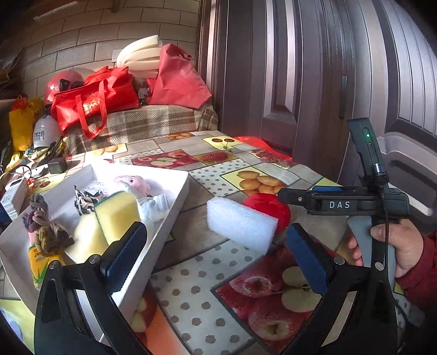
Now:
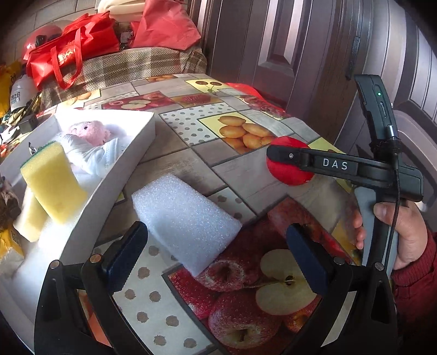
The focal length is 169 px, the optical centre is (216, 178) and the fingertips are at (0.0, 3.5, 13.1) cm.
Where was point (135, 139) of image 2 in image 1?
[180, 192]
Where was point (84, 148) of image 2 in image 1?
[138, 197]
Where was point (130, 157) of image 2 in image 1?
[176, 206]
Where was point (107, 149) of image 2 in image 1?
[157, 199]
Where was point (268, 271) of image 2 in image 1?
[289, 281]
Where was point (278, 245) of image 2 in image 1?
[293, 263]
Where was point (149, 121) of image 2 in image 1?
[186, 178]
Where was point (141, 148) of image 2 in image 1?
[182, 199]
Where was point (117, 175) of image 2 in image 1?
[170, 220]
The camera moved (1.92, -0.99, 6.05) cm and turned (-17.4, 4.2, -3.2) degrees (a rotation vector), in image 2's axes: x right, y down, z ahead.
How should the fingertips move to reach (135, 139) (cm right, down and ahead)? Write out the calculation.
Same point in image 1: (180, 192)
Lens distortion: too large to triangulate
Estimated depth ≈ 16.2 cm
Right of the camera ≈ -8.6 cm
Down from the camera ≈ -4.2 cm
From the fingertips = (right, down, depth) − fingertips = (-8.6, -4.2, 16.2) − (0.0, 3.5, 13.1) = (-8.6, -7.7, 3.1) cm
Between the fingers? no
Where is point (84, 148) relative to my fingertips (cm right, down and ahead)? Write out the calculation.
Same point in image 1: (138, 197)
Lens distortion: too large to triangulate
Estimated depth ≈ 13.4 cm
Right of the camera ≈ -13.7 cm
Down from the camera ≈ -3.2 cm
From the fingertips = (right, down, depth) − fingertips = (-13.7, -3.2, 13.4) − (0.0, 3.5, 13.1) = (-13.7, -6.7, 0.3) cm
Between the fingers? no
